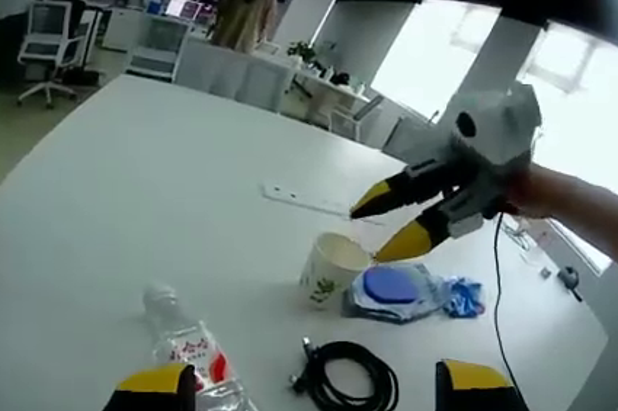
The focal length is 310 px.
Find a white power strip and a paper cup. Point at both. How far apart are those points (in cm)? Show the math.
White power strip: at (304, 196), depth ~ 61.7 cm
Paper cup: at (333, 269), depth ~ 34.0 cm
Gap across the image ~ 12.1 cm
Depth gap = 61.7 - 34.0 = 27.7 cm
Total distance = sqrt(gap across the image**2 + depth gap**2) = sqrt(12.1**2 + 27.7**2) = 30.2 cm
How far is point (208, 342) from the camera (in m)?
0.223
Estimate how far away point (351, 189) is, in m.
0.767
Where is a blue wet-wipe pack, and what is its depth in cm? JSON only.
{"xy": [402, 292], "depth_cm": 47.6}
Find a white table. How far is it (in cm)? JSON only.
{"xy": [89, 221], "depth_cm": 31.0}
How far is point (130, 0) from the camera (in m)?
2.944
